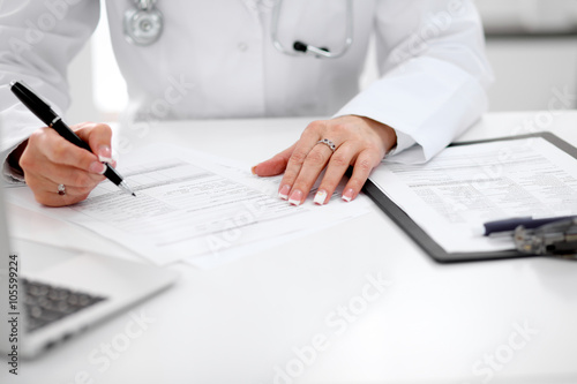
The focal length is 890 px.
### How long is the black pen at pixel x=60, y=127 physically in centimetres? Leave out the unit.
13.8

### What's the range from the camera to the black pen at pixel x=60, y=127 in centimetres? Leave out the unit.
73.9

